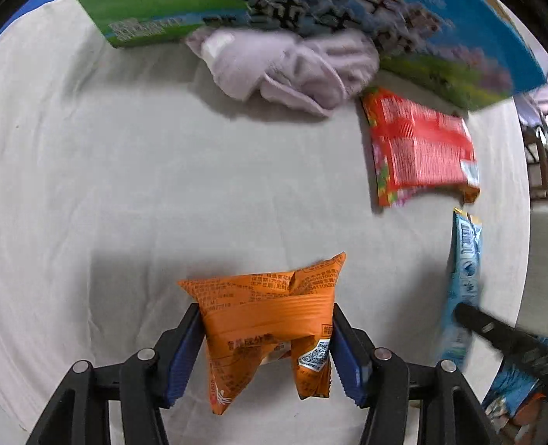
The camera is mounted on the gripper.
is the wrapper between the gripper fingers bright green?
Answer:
No, it's orange-brown.
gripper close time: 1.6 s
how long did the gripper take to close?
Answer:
1.6 s
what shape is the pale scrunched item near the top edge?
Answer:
It's an irregular, elongated bunched-up shape.
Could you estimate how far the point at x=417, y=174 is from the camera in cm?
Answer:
13.8 centimetres
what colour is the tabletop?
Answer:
The tabletop is white or light grey.
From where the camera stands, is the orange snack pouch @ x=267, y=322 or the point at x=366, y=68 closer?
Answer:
the orange snack pouch @ x=267, y=322
